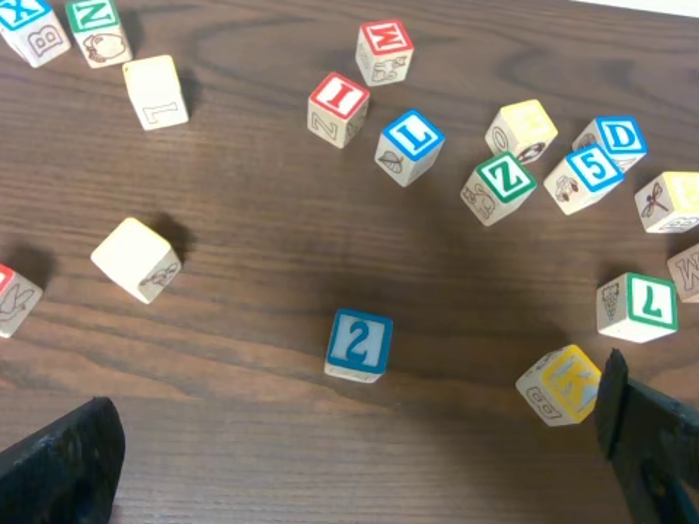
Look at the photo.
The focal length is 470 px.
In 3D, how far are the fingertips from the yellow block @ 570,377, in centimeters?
19.0
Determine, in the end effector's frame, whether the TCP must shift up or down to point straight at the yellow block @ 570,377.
down
